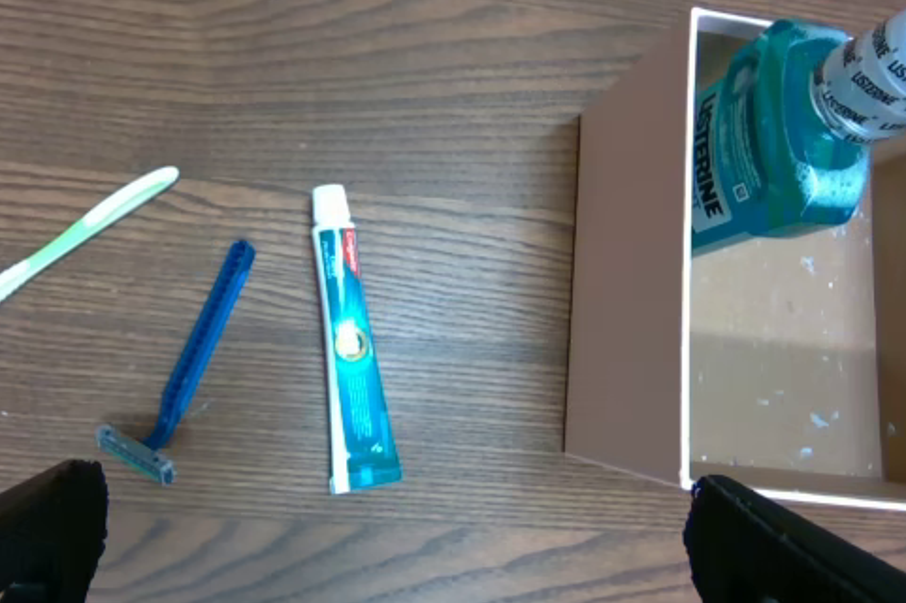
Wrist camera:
To crop this photo so the toothpaste tube is cut out but the teal mouthwash bottle located at (820, 91) stays in, which side should be trimmed: right or left? Answer: left
If the lens is focused on the toothpaste tube, should I tell the photographer to turn the focus nearer or farther to sharpen the teal mouthwash bottle located at (820, 91)? Answer: nearer
Suppose the toothpaste tube and the teal mouthwash bottle located at (820, 91) trade spots. Would the toothpaste tube then be the one farther right in the image? Answer: yes
A gripper starting at the camera moves straight at a fixed speed. Which of the toothpaste tube or the teal mouthwash bottle located at (820, 91) takes less time to reach? Answer: the teal mouthwash bottle
